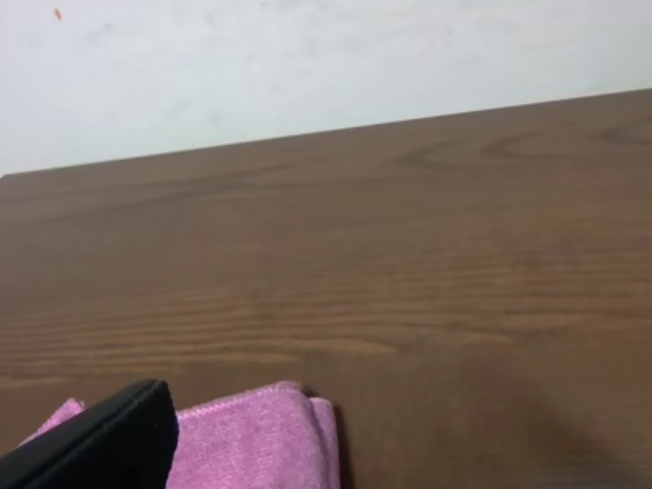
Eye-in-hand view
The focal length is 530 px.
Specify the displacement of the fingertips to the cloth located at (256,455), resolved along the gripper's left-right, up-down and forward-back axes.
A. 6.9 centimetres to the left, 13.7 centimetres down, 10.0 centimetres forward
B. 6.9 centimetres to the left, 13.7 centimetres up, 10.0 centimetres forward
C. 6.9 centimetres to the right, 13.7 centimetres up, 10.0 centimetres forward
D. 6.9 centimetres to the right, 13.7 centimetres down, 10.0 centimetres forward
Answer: A.
